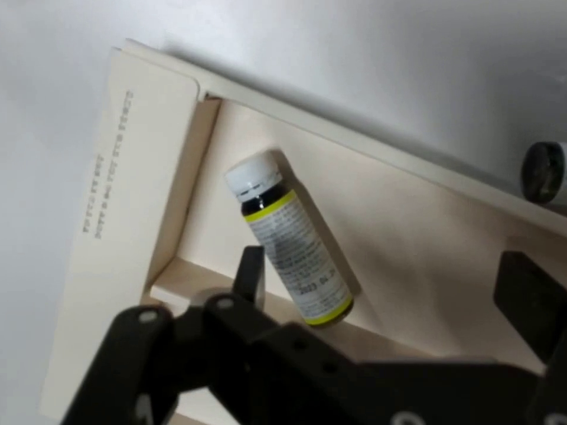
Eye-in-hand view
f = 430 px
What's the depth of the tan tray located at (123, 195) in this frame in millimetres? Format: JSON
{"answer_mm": 174}
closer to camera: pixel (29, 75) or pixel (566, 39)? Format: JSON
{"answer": "pixel (566, 39)"}
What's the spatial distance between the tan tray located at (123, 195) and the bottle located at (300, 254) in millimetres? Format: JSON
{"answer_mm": 74}
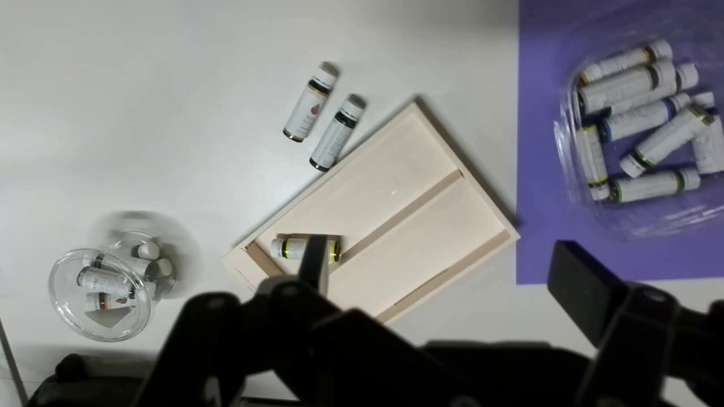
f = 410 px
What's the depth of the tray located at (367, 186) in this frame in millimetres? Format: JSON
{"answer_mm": 462}
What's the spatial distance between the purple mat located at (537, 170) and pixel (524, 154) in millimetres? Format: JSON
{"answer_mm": 23}
